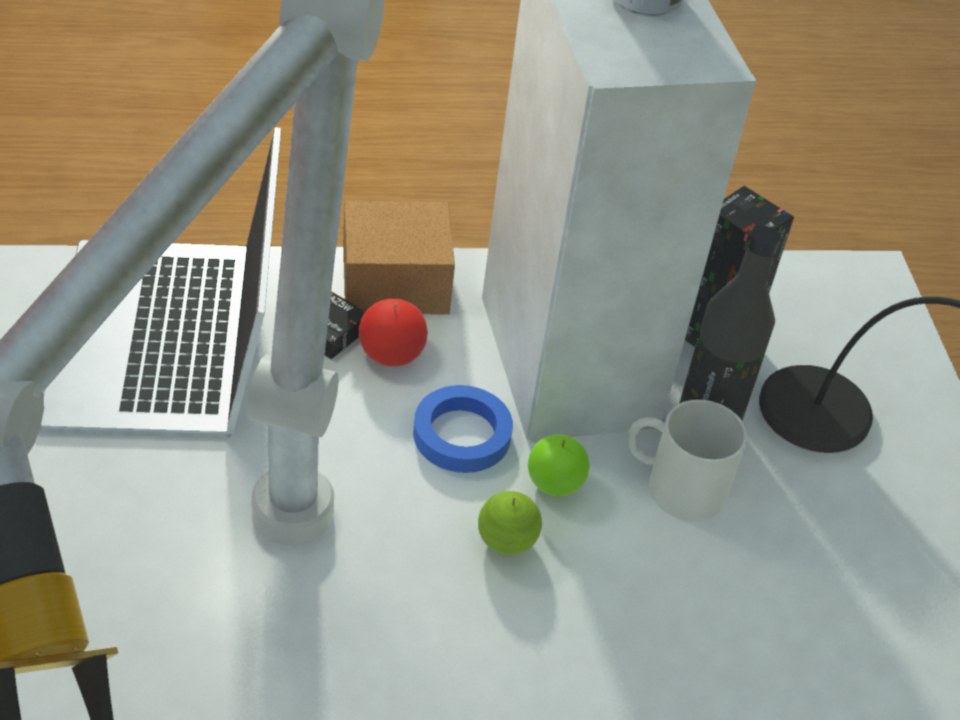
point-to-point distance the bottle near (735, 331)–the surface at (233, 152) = 0.62 m.
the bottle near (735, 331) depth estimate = 1.54 m.
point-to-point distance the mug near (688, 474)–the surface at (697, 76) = 0.44 m.
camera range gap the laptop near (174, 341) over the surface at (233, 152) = 0.54 m.
